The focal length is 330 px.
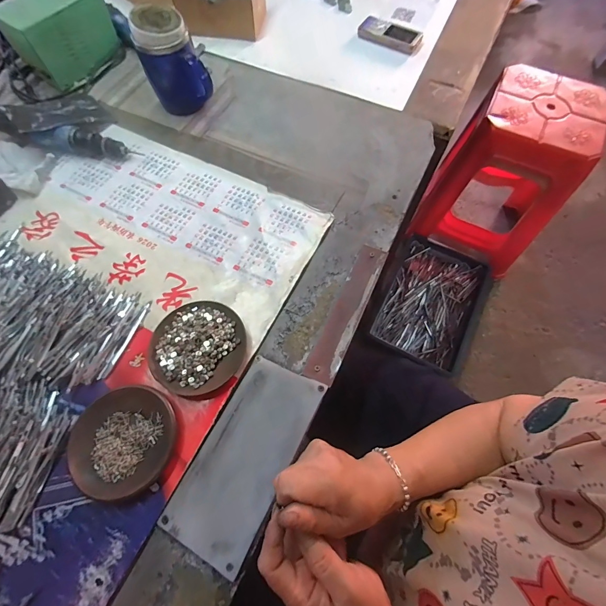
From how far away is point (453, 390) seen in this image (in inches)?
19.24

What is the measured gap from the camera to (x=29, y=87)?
0.58 meters

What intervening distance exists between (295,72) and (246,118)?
0.17 m

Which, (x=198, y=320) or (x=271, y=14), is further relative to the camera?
(x=271, y=14)

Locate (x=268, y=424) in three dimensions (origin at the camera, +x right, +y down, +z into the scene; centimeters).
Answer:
(-3.9, 13.5, 36.4)

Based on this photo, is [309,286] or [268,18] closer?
[309,286]

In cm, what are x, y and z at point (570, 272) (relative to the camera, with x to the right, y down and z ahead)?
(103.5, -11.7, 125.3)

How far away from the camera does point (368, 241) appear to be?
18.46 inches

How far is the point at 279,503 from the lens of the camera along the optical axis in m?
0.27

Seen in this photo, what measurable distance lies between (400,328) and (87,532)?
927 millimetres

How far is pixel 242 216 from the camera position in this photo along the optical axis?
0.49m

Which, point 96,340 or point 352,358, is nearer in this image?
point 96,340

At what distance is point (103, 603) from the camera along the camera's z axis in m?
0.31

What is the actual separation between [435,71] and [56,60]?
0.71 metres

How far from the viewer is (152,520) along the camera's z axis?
0.34 metres

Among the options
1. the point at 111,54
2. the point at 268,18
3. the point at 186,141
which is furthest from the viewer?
the point at 268,18

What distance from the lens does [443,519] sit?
29.3 cm

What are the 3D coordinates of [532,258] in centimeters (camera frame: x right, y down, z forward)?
(85.8, -16.8, 121.3)

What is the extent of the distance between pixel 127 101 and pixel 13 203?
0.880 ft

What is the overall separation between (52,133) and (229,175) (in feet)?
0.94

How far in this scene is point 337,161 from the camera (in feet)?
1.74

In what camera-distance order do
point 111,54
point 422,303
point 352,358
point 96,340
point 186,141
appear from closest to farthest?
point 96,340 → point 352,358 → point 186,141 → point 111,54 → point 422,303

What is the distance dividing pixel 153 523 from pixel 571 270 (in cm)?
155.2
